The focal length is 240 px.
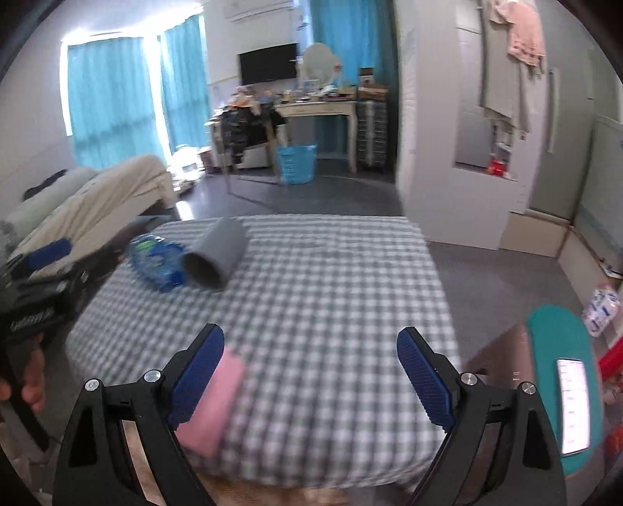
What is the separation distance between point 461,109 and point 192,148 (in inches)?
111.50

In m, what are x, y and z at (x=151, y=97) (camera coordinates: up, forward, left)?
(2.368, 2.273, 2.322)

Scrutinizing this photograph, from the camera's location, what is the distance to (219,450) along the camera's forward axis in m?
0.153

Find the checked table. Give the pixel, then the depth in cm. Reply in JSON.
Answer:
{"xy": [331, 295], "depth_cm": 30.1}

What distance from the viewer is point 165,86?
234.6 centimetres

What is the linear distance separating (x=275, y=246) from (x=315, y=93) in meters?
2.267

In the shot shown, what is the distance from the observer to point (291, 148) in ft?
6.187

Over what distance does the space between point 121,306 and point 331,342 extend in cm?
33.4

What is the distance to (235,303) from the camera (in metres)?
0.299

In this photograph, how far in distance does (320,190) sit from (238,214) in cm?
68.8

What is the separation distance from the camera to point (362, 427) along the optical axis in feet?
0.557

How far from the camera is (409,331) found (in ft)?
0.325

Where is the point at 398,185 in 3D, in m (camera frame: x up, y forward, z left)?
(0.600, 1.746, -0.689)

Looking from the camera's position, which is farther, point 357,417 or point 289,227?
point 289,227

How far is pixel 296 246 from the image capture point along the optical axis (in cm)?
38.6

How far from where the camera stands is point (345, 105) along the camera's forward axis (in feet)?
5.926

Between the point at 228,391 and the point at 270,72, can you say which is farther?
the point at 270,72

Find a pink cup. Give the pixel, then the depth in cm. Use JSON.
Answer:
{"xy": [212, 405], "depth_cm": 18.3}

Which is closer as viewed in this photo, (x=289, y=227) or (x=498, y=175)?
(x=289, y=227)
